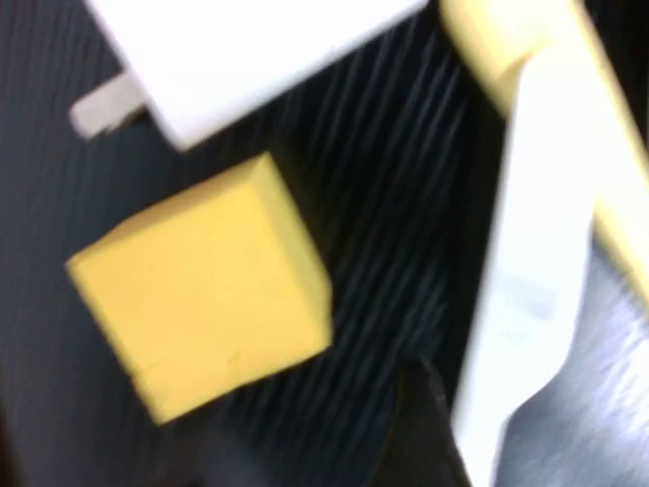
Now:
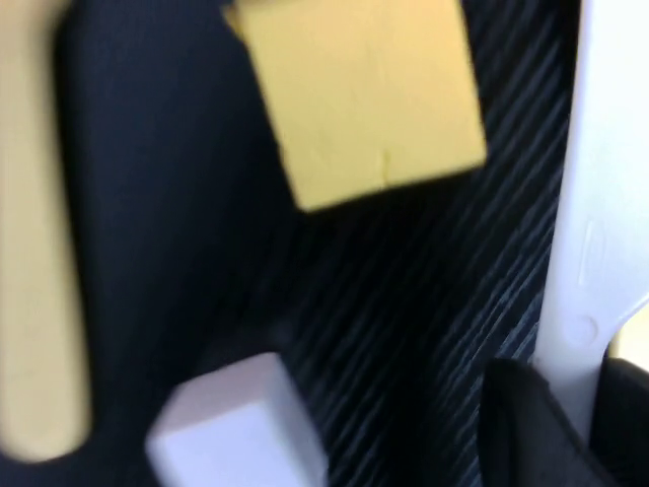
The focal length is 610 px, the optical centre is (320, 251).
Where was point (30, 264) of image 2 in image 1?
out of view
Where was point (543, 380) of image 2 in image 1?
on the gripper
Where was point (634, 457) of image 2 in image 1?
on the gripper
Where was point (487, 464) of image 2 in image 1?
on the gripper
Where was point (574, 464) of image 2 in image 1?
on the gripper
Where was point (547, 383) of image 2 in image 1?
on the gripper
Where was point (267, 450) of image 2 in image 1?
out of view
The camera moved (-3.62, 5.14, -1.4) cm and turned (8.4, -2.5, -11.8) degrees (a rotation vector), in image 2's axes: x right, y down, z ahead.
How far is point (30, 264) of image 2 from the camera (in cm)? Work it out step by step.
Same point in image 1: out of view, so can't triangulate
Depth by eye ≈ 16.8 cm
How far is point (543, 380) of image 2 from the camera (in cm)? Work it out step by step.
Same point in image 1: it moves with the camera, so can't triangulate
Depth by eye ≈ 10.1 cm
